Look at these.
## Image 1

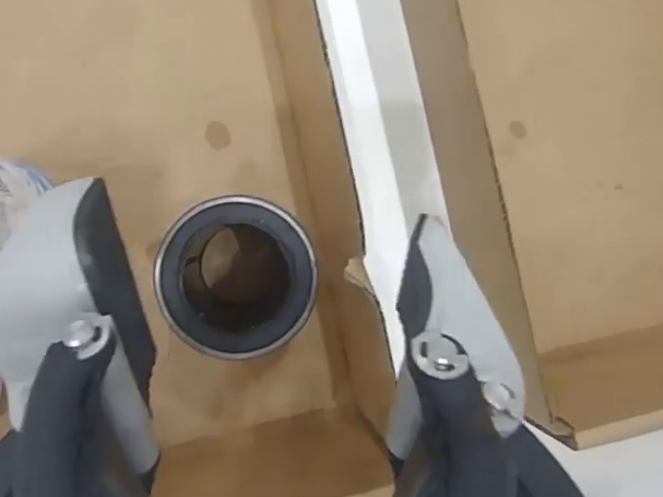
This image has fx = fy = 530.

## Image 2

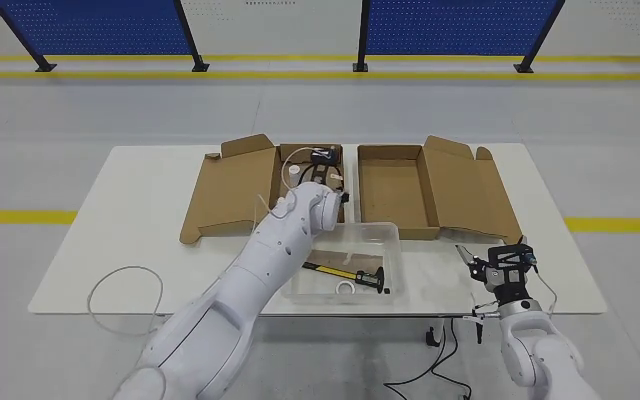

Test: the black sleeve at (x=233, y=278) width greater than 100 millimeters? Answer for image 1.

Nope

